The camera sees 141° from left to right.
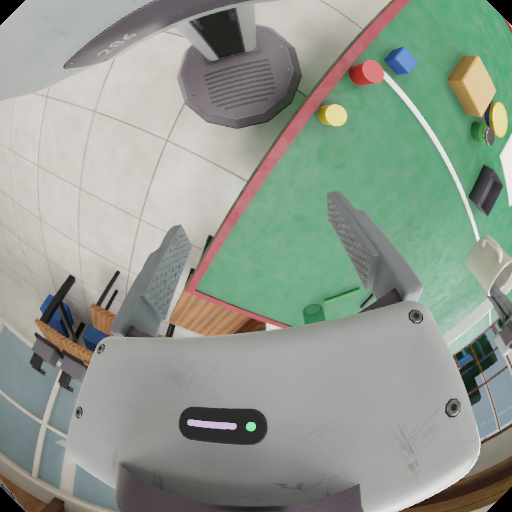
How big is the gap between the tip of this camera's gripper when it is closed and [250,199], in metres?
0.300

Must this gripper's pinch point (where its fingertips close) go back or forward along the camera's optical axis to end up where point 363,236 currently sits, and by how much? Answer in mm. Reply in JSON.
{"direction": "back", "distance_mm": 58}

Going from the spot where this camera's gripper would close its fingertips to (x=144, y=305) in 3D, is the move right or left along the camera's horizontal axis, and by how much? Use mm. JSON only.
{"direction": "left", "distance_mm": 56}

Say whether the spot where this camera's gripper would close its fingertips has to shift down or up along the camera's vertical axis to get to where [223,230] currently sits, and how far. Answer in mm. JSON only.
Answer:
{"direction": "up", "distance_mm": 35}

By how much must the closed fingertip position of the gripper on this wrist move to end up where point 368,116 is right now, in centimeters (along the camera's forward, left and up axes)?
(16.3, -22.7, 25.5)

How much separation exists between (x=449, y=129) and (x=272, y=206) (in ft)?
1.676

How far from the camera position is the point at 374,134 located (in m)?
0.330

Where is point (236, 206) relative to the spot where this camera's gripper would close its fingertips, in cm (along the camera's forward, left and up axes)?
(29.5, 4.1, 8.2)

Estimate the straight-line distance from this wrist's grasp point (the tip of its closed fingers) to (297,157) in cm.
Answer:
30.0

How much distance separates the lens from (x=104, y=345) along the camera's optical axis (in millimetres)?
53

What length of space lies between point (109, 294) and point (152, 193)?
1423 millimetres

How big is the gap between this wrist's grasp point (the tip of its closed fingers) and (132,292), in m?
0.092

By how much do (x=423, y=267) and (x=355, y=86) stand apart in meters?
0.603

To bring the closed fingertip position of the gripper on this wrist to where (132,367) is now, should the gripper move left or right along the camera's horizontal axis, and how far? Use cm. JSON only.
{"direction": "left", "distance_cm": 3.3}

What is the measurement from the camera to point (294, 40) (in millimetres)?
632

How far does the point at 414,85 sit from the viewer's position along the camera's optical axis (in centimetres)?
23.9

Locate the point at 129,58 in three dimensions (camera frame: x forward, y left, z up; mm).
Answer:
(628, 717, 1120)

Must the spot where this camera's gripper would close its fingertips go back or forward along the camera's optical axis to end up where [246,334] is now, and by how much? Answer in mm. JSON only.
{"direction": "back", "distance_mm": 94}

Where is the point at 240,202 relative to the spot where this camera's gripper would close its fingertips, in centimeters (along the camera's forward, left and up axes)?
(28.9, 3.2, 8.9)

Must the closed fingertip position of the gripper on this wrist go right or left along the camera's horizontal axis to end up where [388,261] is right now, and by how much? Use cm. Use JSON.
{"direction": "right", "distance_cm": 5.3}
